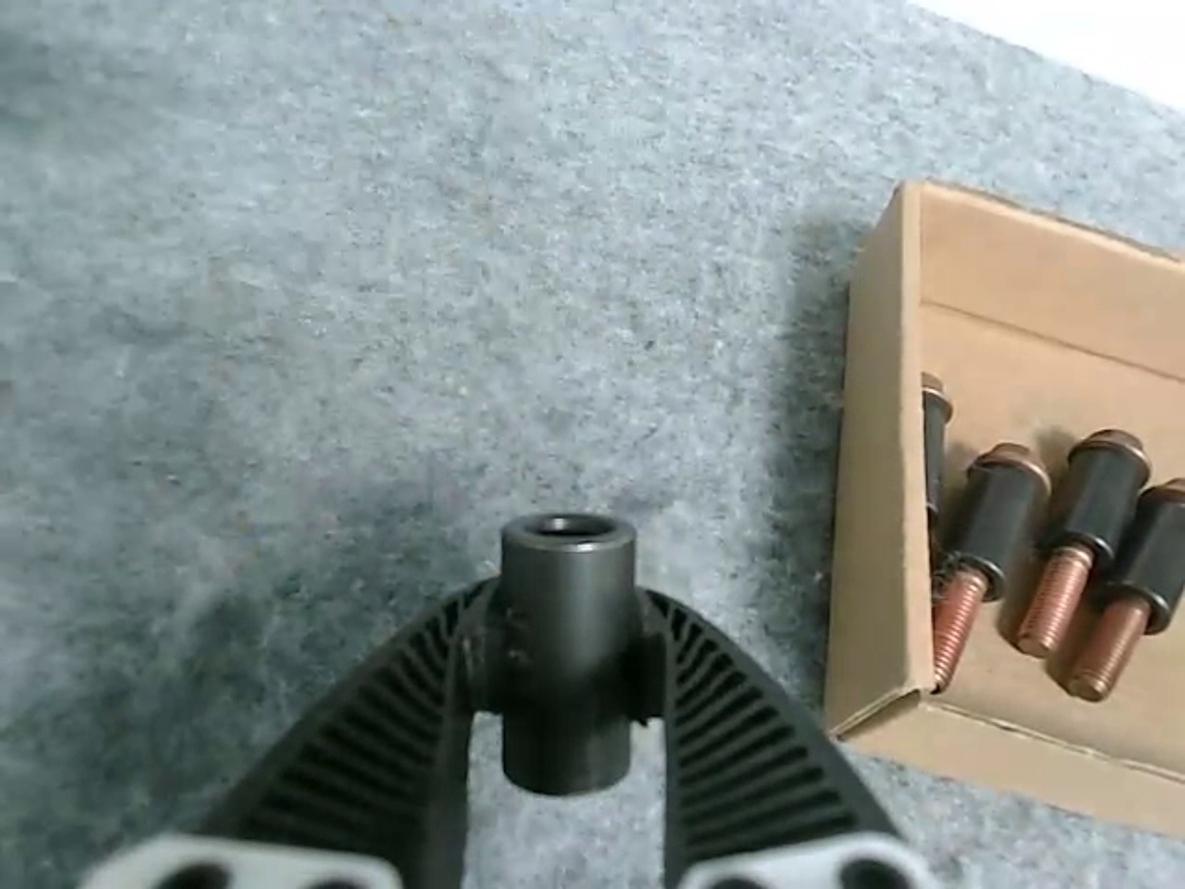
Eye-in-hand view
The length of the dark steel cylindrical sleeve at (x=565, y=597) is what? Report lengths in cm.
3.8 cm
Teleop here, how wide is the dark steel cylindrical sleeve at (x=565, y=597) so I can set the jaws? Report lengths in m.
0.016 m
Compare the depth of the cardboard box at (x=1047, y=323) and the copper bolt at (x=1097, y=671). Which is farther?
the cardboard box
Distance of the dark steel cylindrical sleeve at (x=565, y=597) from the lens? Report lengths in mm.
110 mm
